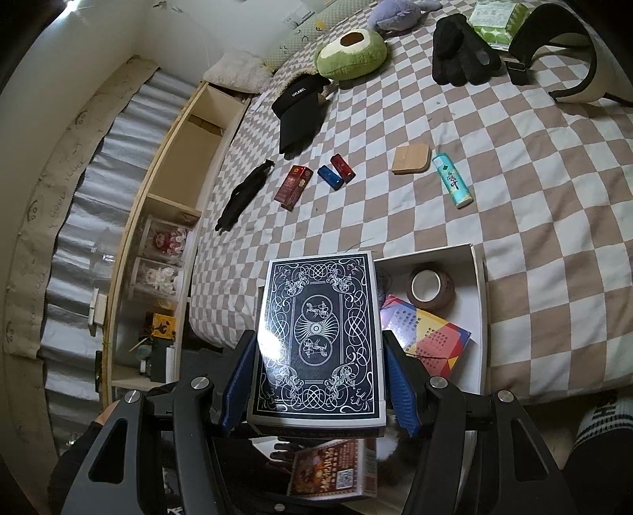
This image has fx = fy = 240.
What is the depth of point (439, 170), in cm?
24.4
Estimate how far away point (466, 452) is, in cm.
12.5
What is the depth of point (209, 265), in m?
0.685
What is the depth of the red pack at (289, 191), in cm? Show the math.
Real size ~ 9.1 cm
Endpoints: (281, 206), (305, 166)
Size in pixels = sqrt((305 - 281)**2 + (206 - 166)**2) = 47 px
Depth = focal length * real size / size in pixels = 240 * 9.1 / 47 = 46.5 cm
